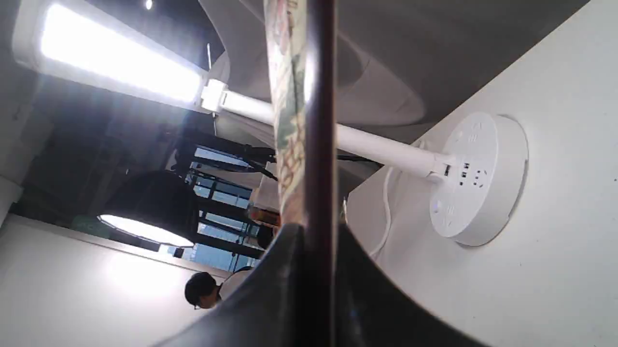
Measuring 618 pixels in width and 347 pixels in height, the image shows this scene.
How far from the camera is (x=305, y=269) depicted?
0.094m

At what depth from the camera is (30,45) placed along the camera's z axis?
0.190 metres

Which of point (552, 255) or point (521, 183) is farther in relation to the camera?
point (521, 183)

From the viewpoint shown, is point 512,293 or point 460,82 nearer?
point 512,293

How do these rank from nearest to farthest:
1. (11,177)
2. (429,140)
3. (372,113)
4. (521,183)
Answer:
(521,183), (429,140), (372,113), (11,177)

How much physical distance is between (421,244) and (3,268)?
14.021 ft

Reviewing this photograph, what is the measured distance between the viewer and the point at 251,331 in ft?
0.211

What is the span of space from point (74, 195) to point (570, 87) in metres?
5.123

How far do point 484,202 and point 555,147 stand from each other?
79 mm

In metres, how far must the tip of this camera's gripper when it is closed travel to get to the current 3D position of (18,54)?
0.162

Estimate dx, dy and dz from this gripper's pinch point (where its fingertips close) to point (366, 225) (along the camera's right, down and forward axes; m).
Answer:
(0.112, 0.128, 0.793)

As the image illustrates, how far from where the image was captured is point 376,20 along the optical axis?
1.759 m

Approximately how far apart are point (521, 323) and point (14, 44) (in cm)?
39.3

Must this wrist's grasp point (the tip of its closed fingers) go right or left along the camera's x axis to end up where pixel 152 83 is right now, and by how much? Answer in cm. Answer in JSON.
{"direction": "left", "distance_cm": 11.3}

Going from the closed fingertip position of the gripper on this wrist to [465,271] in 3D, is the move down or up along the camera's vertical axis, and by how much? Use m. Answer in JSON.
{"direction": "down", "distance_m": 0.101}

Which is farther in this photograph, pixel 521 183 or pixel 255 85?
pixel 255 85

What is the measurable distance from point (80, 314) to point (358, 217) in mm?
3615

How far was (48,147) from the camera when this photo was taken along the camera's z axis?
14.859ft

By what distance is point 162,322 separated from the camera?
3.920 metres

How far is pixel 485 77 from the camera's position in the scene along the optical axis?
185.6cm

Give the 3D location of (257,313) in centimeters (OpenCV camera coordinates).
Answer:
(-0.9, 2.6, 7.1)

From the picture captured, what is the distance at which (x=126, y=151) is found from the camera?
5.141 m

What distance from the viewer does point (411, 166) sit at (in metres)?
0.500

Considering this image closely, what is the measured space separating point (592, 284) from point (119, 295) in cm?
431.2

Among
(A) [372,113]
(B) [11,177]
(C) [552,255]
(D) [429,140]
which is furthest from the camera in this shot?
(B) [11,177]

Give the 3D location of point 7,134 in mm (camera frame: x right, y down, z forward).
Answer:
(-2746, -144, 3940)

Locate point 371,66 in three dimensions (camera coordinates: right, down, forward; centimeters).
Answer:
(27.3, -39.3, 203.6)
